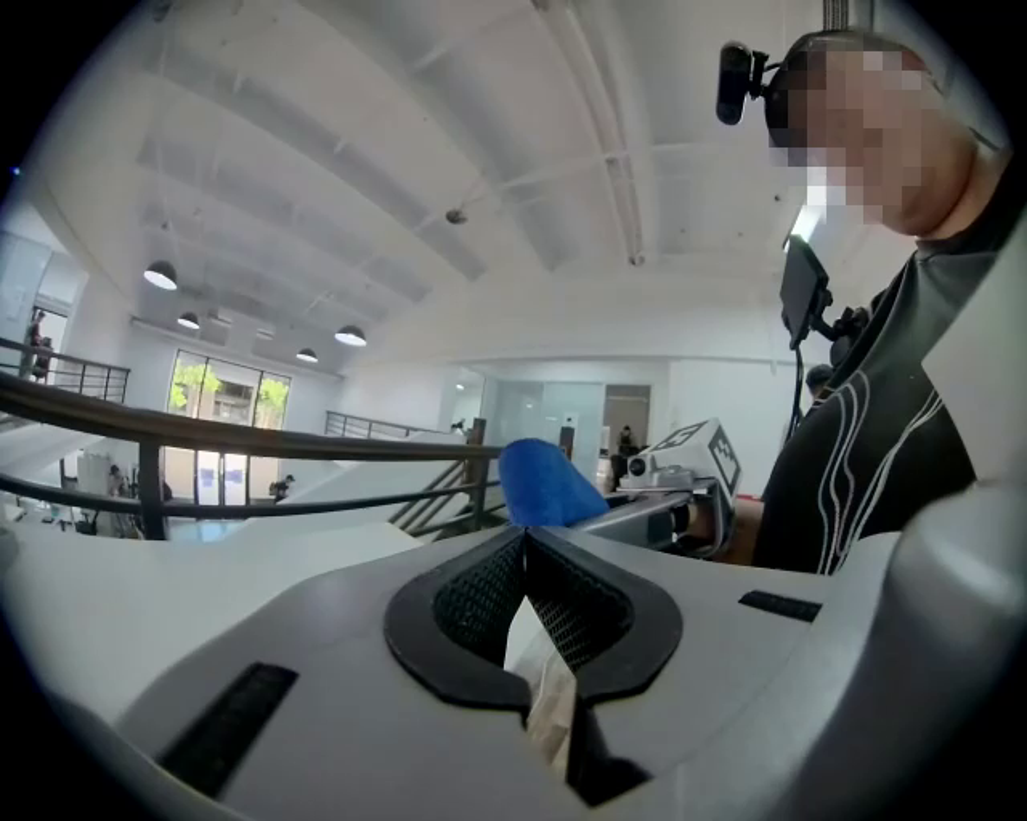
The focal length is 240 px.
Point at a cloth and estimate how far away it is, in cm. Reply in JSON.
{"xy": [543, 488], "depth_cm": 14.8}
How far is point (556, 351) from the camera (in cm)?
319.7
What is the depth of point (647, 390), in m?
4.495
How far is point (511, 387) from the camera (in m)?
5.658
